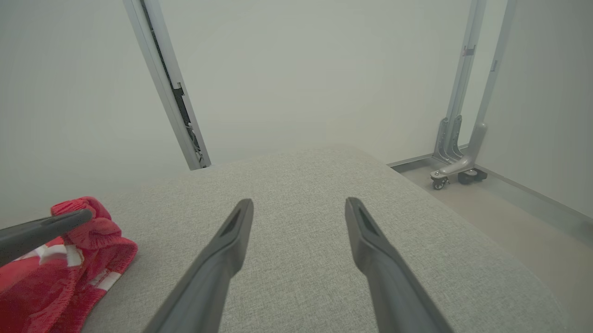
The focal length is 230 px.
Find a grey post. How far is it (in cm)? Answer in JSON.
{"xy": [166, 93], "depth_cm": 62.4}
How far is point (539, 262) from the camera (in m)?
0.59
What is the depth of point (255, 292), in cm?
21.0
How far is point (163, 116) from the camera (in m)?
0.65
